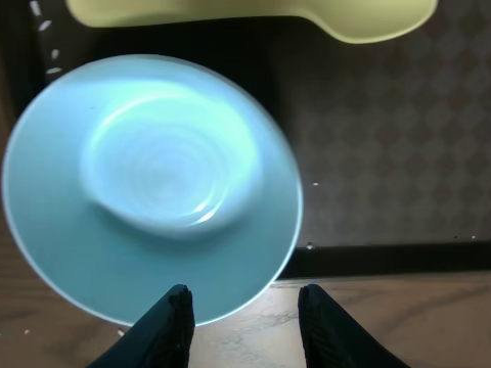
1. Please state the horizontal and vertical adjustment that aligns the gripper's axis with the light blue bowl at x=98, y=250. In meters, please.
The in-plane displacement from the gripper axis to the light blue bowl at x=98, y=250 amounts to 0.072 m to the left and 0.032 m down.
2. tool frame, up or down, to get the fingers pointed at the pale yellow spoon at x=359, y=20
In the gripper's frame, pointing straight at the pale yellow spoon at x=359, y=20 requires the gripper to move up.
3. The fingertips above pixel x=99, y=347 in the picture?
Yes.
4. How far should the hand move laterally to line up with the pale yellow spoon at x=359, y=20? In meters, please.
0.053 m to the right to line up with the pale yellow spoon at x=359, y=20.
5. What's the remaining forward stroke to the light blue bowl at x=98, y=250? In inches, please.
Still 2.6 in.
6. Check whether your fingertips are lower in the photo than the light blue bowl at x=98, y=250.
Yes.
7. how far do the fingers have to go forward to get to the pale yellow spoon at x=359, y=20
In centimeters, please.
Around 9.5 cm to go.
